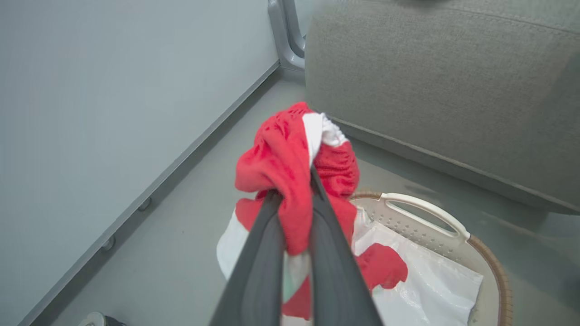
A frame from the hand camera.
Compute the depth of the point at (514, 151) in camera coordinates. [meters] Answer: 0.290 metres.
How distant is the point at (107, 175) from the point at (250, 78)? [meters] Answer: Close to 0.405 metres.
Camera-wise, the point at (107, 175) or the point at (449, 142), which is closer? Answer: The point at (449, 142) is nearer.
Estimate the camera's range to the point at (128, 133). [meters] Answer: Its depth is about 0.402 metres.
